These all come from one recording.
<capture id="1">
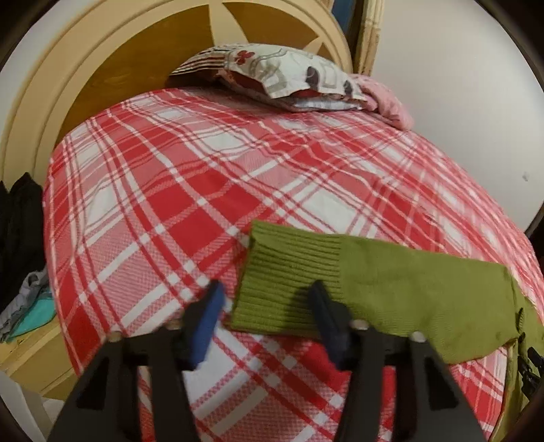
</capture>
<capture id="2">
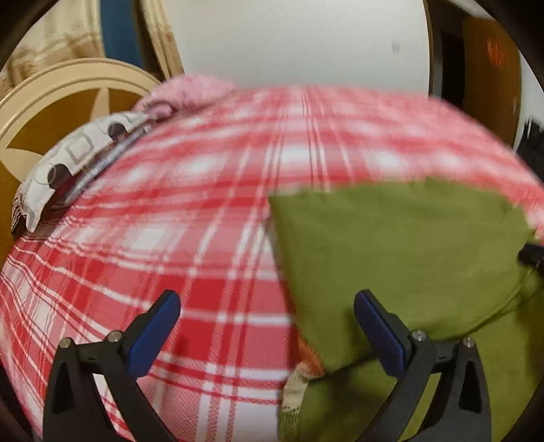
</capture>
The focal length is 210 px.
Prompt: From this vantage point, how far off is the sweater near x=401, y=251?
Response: The depth is 6.2 in.

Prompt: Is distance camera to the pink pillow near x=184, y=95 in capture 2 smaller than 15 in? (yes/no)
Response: no

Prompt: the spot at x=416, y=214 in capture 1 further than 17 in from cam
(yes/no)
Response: no

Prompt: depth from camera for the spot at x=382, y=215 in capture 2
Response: It's 7.6 in away.

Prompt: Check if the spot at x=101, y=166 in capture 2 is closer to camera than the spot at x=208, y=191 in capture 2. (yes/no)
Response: no

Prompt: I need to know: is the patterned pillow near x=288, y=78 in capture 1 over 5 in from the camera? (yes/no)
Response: yes

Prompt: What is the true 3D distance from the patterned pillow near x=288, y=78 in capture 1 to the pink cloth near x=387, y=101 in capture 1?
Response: It comes to 28.8 in.

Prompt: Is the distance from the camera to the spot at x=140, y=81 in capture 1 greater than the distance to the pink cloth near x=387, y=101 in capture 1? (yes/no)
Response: no

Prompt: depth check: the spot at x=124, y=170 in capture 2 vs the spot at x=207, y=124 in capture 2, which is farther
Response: The spot at x=207, y=124 in capture 2, I'd say.

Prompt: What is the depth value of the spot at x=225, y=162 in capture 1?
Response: Close to 8.2 in.

